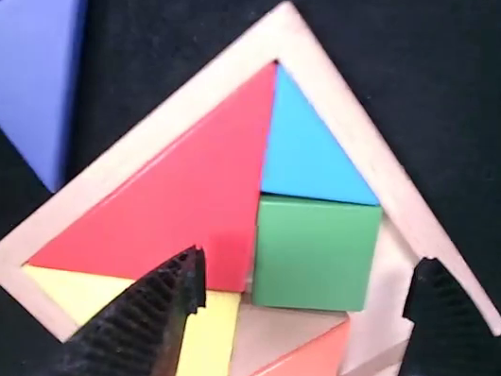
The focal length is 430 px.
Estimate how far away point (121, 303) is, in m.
0.10
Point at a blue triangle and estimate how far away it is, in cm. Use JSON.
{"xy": [13, 54], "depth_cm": 11.4}
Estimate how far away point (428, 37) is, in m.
0.12
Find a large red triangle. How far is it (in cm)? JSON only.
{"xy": [194, 196], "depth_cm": 13.0}
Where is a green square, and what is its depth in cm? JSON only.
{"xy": [316, 246], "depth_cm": 13.3}
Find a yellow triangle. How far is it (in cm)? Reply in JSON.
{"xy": [80, 293], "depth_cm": 14.2}
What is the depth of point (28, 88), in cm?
11.7
